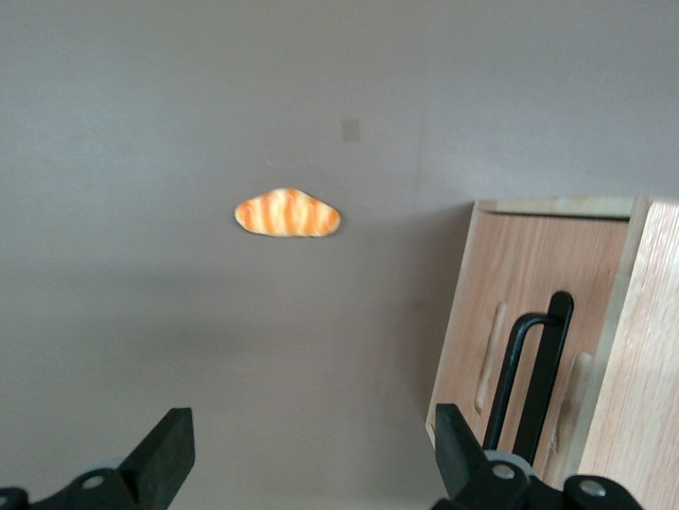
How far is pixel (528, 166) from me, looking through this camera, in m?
0.560 metres
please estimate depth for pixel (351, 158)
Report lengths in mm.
555 millimetres
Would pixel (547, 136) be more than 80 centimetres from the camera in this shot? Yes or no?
no
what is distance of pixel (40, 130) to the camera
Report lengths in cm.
54.3 centimetres
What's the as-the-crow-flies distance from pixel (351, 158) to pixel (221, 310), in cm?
27.8 centimetres
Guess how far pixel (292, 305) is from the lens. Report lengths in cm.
58.0 centimetres
